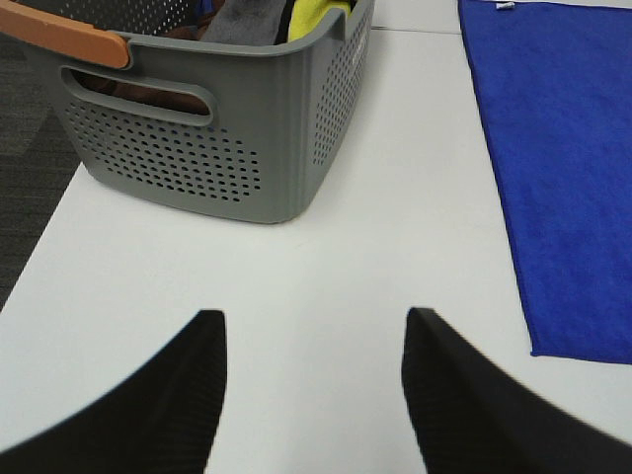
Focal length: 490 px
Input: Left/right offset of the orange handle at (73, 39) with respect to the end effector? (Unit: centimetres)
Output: 15.7 centimetres left
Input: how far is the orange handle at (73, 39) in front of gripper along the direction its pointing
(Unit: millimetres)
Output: 249 millimetres
